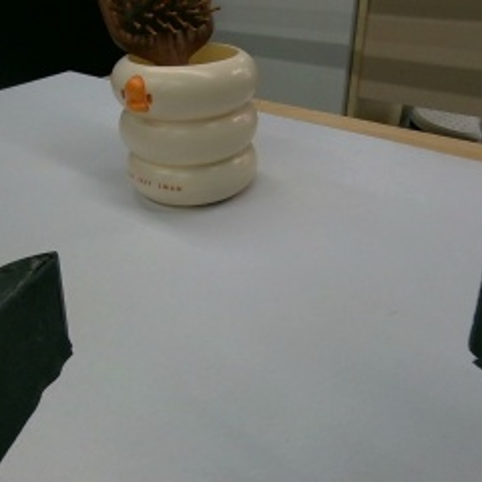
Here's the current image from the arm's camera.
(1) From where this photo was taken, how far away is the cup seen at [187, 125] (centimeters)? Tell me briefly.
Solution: The range from the camera to the cup seen at [187, 125] is 28.9 centimeters.
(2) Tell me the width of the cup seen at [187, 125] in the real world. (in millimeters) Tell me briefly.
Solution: The cup seen at [187, 125] is roughly 97 millimeters across.
